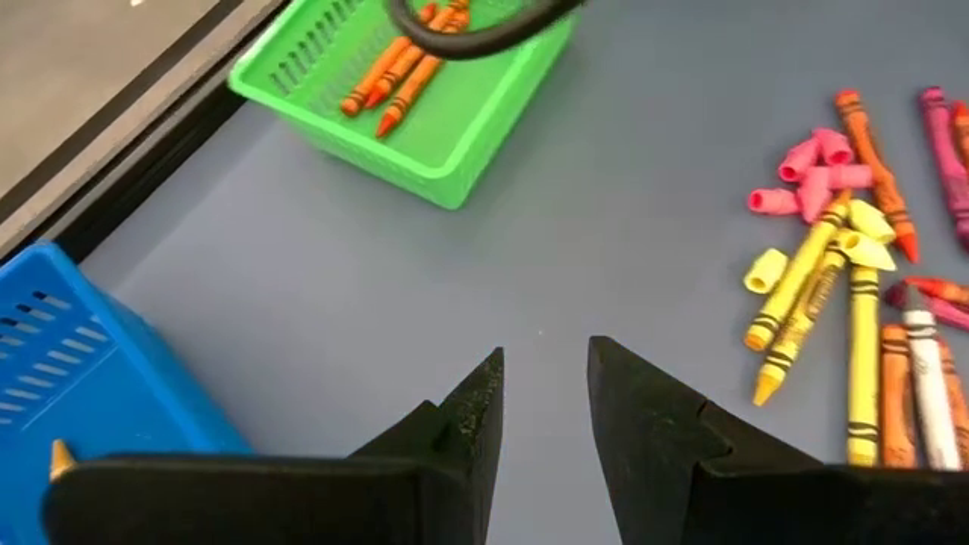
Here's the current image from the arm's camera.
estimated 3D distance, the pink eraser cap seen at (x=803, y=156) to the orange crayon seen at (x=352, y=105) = 22.5 cm
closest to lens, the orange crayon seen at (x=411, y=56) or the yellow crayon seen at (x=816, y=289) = the yellow crayon
